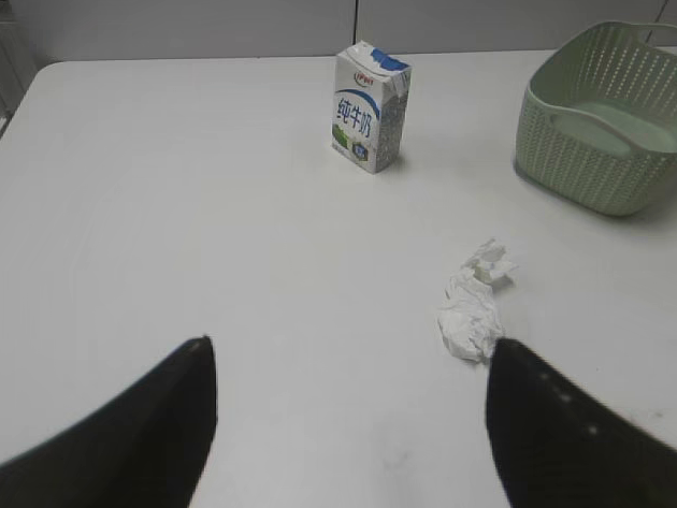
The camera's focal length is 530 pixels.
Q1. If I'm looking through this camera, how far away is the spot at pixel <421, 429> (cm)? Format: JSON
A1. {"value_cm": 36.0}

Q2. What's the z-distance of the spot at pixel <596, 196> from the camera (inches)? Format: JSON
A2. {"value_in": 18.6}

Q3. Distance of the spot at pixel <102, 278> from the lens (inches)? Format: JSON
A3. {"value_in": 17.0}

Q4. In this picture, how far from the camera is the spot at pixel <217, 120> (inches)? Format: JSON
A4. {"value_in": 22.5}

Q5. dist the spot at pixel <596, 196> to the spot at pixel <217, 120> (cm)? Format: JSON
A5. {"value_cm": 38.8}

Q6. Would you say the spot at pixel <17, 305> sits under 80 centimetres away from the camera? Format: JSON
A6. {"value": true}

